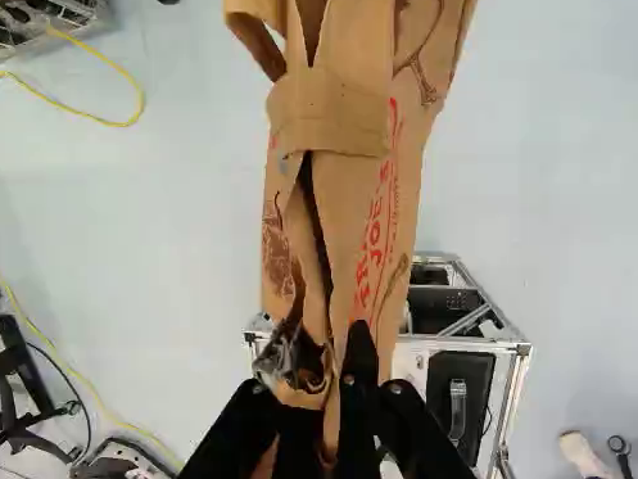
Prompt: The spot at pixel (44, 99) to the spot at pixel (111, 447), how far, in centimetres?
Response: Roughly 168.7 centimetres in a straight line.

Prompt: Any idea how far the spot at pixel (618, 117) is from the spot at pixel (584, 457), in centimetres?
Response: Close to 130.5 centimetres.

Prompt: I'd like the distance from the camera to the spot at pixel (113, 63). In centimetres, please.
Response: It's 107.1 centimetres away.

